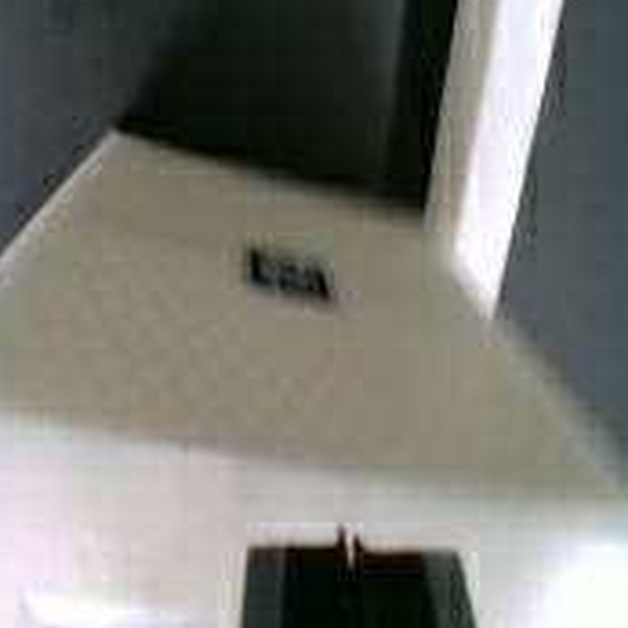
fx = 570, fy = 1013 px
What distance is the spot at pixel x=517, y=70 from the camera at?
1) 7.1 inches 2) 45.7 inches 3) 24.5 inches 4) 13.2 inches
1
What distance is the spot at pixel x=600, y=85 from the camera at?
1) 8.7 inches 2) 16.1 inches
1
What distance is the spot at pixel x=618, y=353 from the camera at?
1) 10.7 inches 2) 5.5 inches
1
